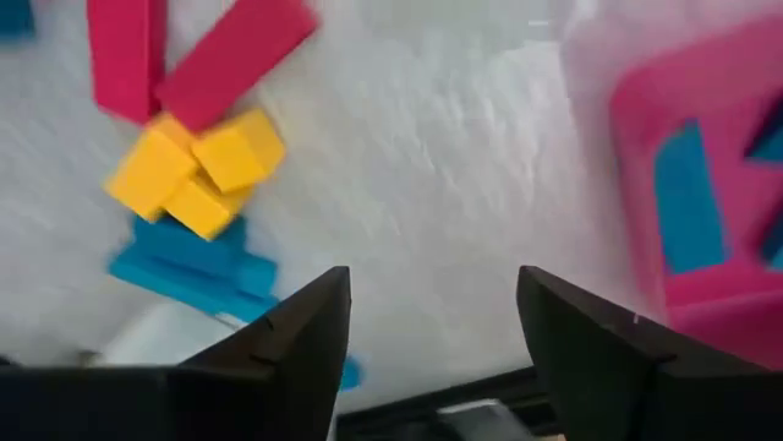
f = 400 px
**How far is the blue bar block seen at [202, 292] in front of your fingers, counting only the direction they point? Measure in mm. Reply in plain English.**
Along the tool axis, the blue bar block seen at [202, 292] sits beyond the tool tip by 132 mm.

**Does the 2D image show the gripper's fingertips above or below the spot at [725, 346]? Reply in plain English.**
In the 2D image, the gripper's fingertips are above the spot at [725, 346].

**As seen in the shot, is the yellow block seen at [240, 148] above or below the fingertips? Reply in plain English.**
In the shot, the yellow block seen at [240, 148] is above the fingertips.

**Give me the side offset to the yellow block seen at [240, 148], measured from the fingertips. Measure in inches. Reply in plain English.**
Laterally, the yellow block seen at [240, 148] lies away from the gripper tips by 3.4 in left.

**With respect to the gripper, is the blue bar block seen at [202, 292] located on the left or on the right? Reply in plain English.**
To bring the tool in line with the blue bar block seen at [202, 292], nudge it left.

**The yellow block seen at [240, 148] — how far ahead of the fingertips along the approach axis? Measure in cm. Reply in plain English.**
The gripper's remaining advance to be level with the yellow block seen at [240, 148] is 9.9 cm.

